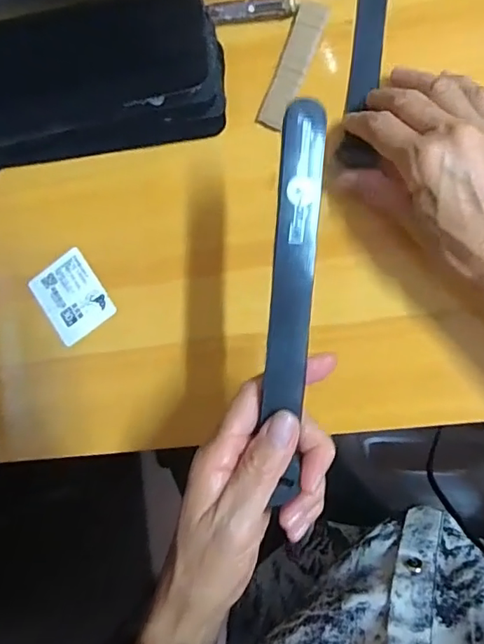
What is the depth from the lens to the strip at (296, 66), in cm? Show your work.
Edges: (315, 2), (269, 129)
True span across the view ≈ 9.4 cm
Apparent span = √((315 - 269)² + (129 - 2)²) = 135 px
Focal length ≈ 540 px
Distance = focal length · true span / apparent span = 540 · 9.4 / 135 = 37.6 cm
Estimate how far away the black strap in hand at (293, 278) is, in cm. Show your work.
Edges: (306, 97), (275, 507)
True span across the view ≈ 20.3 cm
Apparent span = √((306 - 275)² + (507 - 97)²) = 411 px
Distance = focal length · true span / apparent span = 540 · 20.3 / 411 = 26.7 cm
